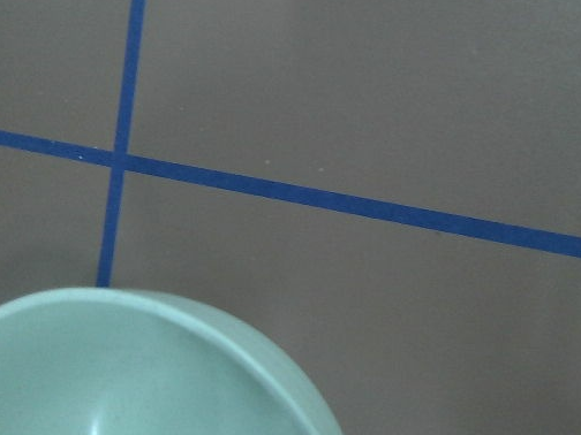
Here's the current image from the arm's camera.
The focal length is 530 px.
Prompt: depth of the spot at pixel <416, 183>
Report lengths in metres.
Response: 0.280m

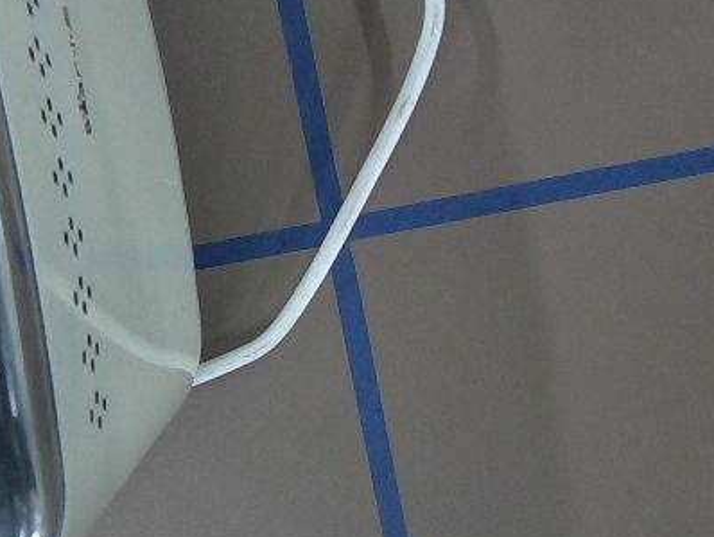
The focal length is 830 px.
Prompt: depth of the spot at pixel <334, 228>
Report lengths in metres.
Response: 0.317m

